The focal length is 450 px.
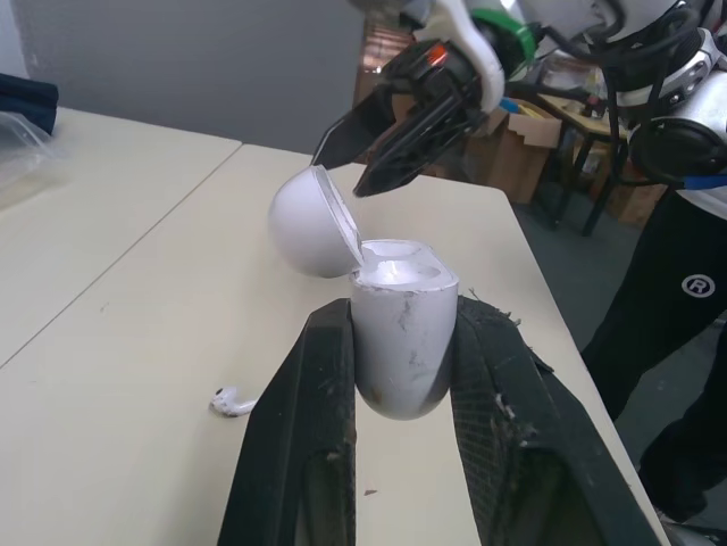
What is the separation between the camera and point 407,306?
3.04 inches

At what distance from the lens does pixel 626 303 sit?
2.760 feet

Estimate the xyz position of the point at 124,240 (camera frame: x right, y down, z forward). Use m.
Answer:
(-0.211, -0.031, 0.385)

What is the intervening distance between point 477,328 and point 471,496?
2.7 cm

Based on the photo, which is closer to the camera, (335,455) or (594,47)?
(335,455)

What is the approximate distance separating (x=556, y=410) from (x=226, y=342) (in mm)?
265

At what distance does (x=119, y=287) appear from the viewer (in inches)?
13.04

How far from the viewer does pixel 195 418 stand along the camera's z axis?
0.246 m

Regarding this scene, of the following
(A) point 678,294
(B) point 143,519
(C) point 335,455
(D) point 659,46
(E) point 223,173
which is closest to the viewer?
(C) point 335,455

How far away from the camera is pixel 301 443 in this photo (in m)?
0.060

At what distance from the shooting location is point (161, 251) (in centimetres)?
38.1

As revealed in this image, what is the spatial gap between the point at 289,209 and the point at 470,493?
5.9 cm

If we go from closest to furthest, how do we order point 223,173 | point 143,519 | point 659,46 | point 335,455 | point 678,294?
point 335,455
point 143,519
point 659,46
point 223,173
point 678,294

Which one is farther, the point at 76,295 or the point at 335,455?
the point at 76,295

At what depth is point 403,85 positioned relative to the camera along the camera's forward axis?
0.253 metres

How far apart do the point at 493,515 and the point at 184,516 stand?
0.619 ft

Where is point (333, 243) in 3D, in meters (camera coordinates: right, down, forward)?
(-0.007, -0.006, 0.086)

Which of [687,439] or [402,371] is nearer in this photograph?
[402,371]

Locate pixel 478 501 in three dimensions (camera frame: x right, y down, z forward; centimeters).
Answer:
(1.7, 3.5, 7.0)

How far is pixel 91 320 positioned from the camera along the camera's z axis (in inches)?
11.71

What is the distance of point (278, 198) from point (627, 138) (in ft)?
1.125

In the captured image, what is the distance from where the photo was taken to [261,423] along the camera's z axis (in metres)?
0.064

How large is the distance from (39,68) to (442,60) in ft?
2.514
